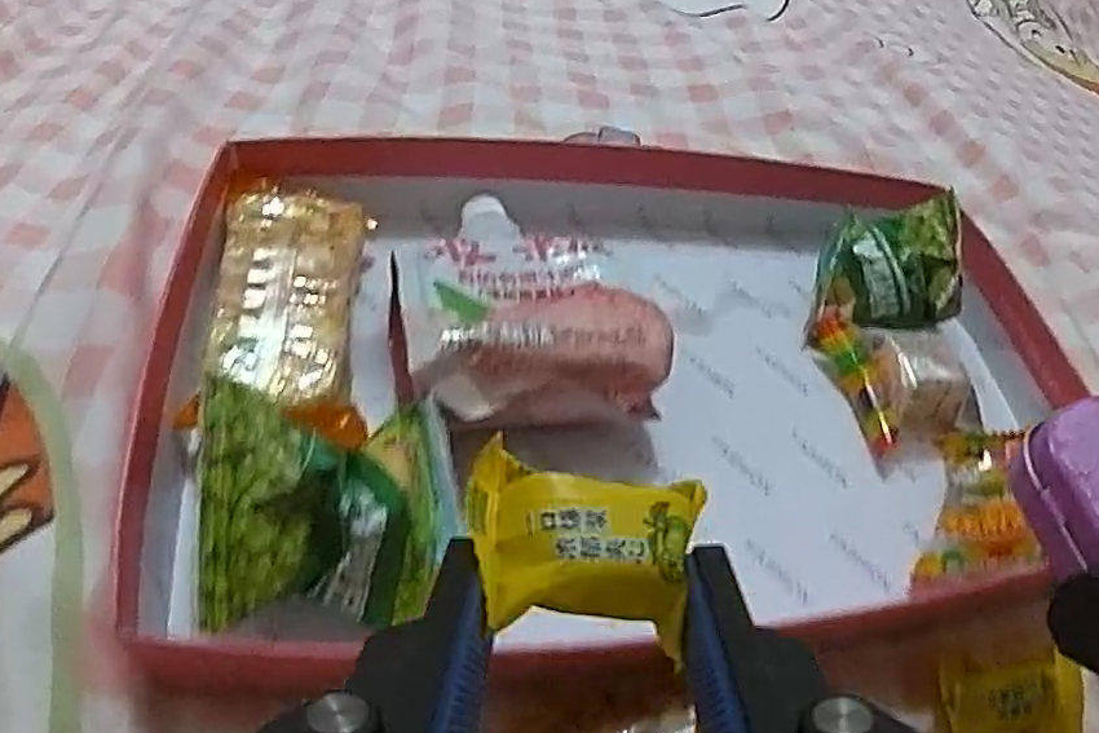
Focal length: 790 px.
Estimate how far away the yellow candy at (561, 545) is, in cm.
11.6
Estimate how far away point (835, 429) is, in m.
0.240
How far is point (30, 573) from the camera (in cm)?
14.6
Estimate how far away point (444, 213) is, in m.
0.270
